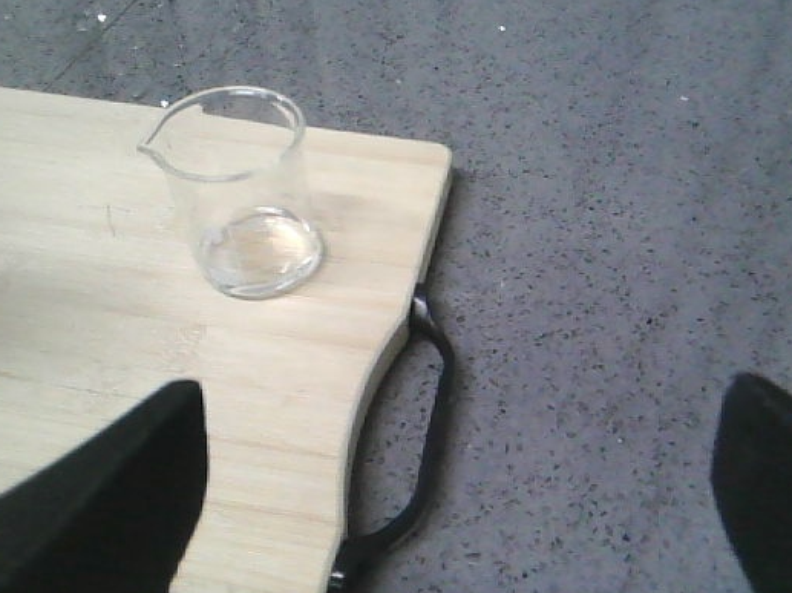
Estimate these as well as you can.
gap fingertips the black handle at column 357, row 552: 11.5 centimetres
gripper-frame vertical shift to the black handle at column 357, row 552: 8.8 centimetres down
